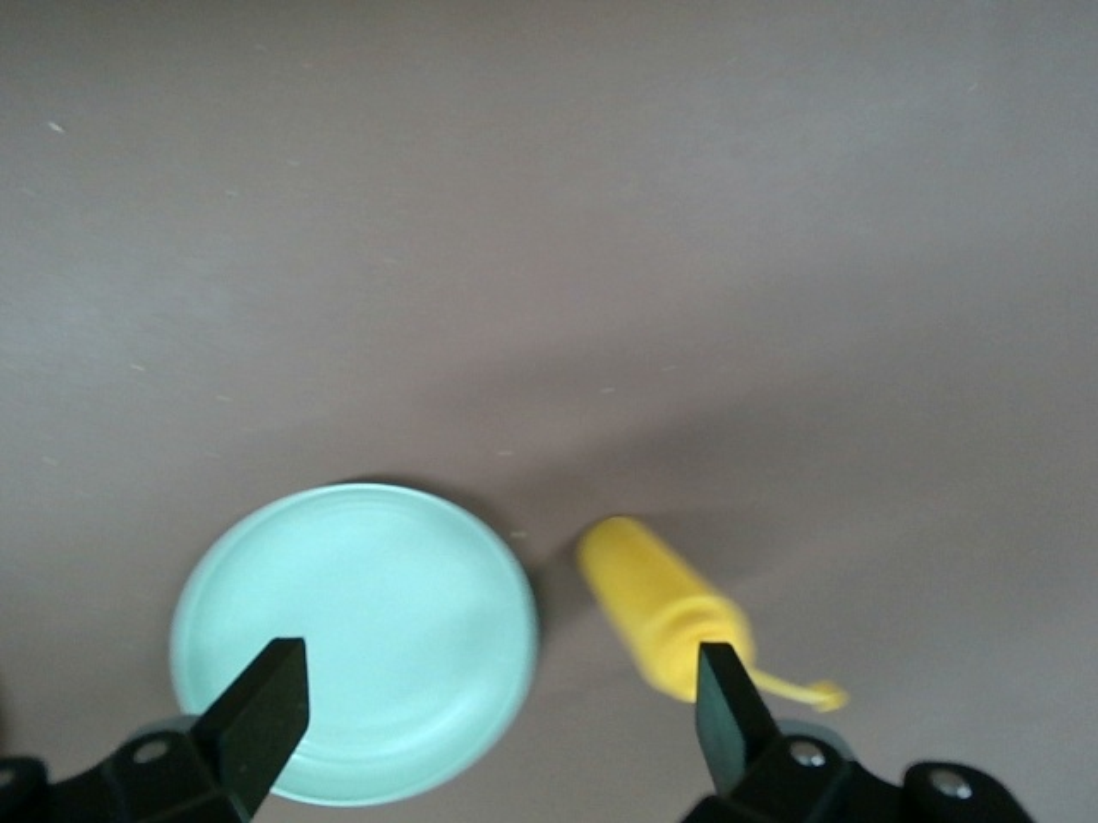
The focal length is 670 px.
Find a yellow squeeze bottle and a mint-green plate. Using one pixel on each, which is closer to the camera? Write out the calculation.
Yellow squeeze bottle: pixel (661, 607), depth ≈ 29.9 cm
Mint-green plate: pixel (405, 599), depth ≈ 40.6 cm
Depths: 29.9 < 40.6
Answer: yellow squeeze bottle
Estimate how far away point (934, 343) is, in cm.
45.9
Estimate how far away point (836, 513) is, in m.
0.46
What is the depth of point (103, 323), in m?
0.36
